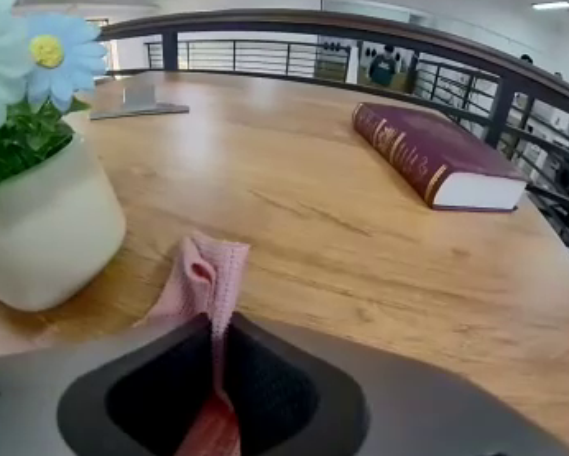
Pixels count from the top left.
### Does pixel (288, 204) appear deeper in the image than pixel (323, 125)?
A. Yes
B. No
B. No

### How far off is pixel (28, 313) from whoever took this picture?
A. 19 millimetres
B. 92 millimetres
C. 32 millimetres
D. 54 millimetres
B. 92 millimetres

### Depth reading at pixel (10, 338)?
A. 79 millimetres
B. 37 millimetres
A. 79 millimetres

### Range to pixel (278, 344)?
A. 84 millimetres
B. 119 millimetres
A. 84 millimetres

